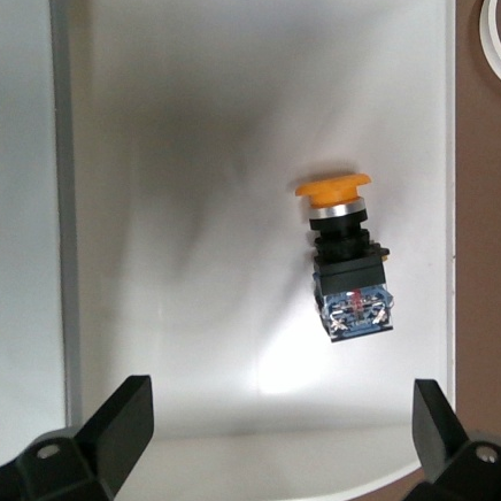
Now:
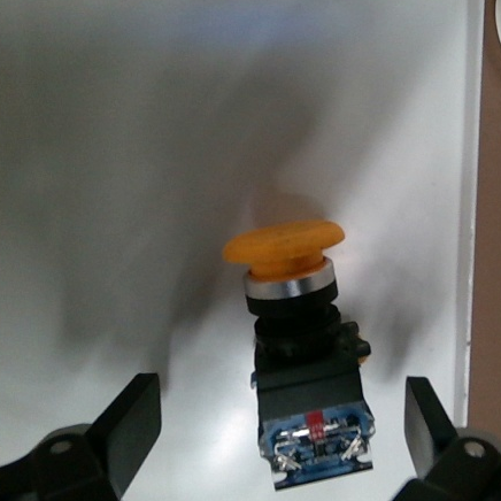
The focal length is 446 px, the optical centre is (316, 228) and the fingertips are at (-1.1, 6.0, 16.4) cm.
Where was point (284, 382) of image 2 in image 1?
[336, 271]
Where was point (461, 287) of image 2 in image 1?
[447, 220]
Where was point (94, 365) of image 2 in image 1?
[202, 259]
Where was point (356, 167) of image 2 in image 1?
[376, 141]
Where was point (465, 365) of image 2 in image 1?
[452, 273]
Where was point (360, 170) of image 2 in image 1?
[378, 143]
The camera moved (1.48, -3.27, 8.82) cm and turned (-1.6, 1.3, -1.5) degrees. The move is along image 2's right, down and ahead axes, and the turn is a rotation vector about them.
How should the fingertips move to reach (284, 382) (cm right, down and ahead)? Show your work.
In image 1: (336, 271)
Lens distortion: small
With the camera's turn undone = (336, 271) rotated by (1.6, -1.3, 1.5) degrees = (325, 259)
Parallax in y = 259 - 382 = -123 px
Pixels from centre = 259 - 228 = 31 px
Depth = (focal length · move down - pixels from centre · move ahead) / parallax = (446 · (-3.27) - 31 · 8.82) / (-123) = (-1458.42 - 273.42) / (-123) = -1731.84 / (-123) = 14.1 cm
Right of the camera = (x - centre x) · depth / focal length = (284 - 316) · 14.1 / 446 = -1.0 cm
Down from the camera = (y - centre y) · depth / focal length = (382 - 228) · 14.1 / 446 = 4.9 cm
Offset = (right, down, depth) - fingertips = (-1.0, 4.9, 14.1) - (-1.1, 6.0, 16.4) = (0.1, -1.1, -2.3) cm
Between the fingers? maybe
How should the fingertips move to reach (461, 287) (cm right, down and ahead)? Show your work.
In image 1: (447, 220)
Lens distortion: small
With the camera's turn undone = (447, 220) rotated by (1.6, -1.3, 1.5) degrees = (437, 211)
Parallax in y = 211 - 287 = -76 px
Pixels from centre = 211 - 228 = -17 px
Depth = (focal length · move down - pixels from centre · move ahead) / parallax = (446 · (-3.27) - (-17) · 8.82) / (-76) = (-1458.42 - (-149.94)) / (-76) = -1308.48 / (-76) = 17.2 cm
Right of the camera = (x - centre x) · depth / focal length = (461 - 316) · 17.2 / 446 = 5.6 cm
Down from the camera = (y - centre y) · depth / focal length = (287 - 228) · 17.2 / 446 = 2.3 cm
Offset = (right, down, depth) - fingertips = (5.6, 2.3, 17.2) - (-1.1, 6.0, 16.4) = (6.7, -3.7, 0.8) cm
Between the fingers? no
